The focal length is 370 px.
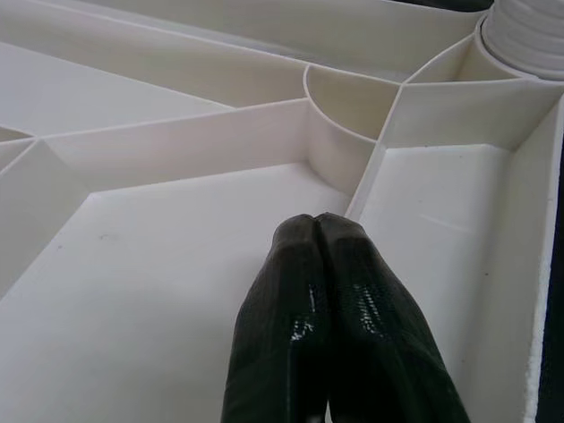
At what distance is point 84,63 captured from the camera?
209 millimetres

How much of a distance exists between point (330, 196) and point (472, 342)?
0.079 m

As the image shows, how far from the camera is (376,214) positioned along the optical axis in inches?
5.90

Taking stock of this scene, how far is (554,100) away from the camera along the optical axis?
12.8 centimetres

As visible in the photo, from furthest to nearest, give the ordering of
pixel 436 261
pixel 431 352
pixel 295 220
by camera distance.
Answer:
pixel 436 261 > pixel 295 220 > pixel 431 352

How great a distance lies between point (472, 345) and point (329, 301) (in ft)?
0.230

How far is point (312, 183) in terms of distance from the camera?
166 millimetres

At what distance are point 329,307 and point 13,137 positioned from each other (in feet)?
0.463

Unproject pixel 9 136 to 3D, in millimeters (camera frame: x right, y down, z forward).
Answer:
(-104, -29, 138)

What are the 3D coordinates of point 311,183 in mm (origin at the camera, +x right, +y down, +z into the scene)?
(14, -13, 166)

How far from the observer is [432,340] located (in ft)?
0.200

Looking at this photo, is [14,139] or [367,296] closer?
[367,296]

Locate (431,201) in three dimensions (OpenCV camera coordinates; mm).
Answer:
(63, -4, 154)

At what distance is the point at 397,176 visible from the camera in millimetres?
155

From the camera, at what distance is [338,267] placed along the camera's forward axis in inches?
2.65

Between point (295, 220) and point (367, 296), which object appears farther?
point (295, 220)

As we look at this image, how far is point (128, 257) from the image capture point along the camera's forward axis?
14.5 centimetres

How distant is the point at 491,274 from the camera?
0.381ft

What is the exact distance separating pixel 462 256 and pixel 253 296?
0.098 metres

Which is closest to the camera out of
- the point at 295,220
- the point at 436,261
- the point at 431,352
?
the point at 431,352

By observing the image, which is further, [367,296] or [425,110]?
[425,110]

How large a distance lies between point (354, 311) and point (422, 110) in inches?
4.46
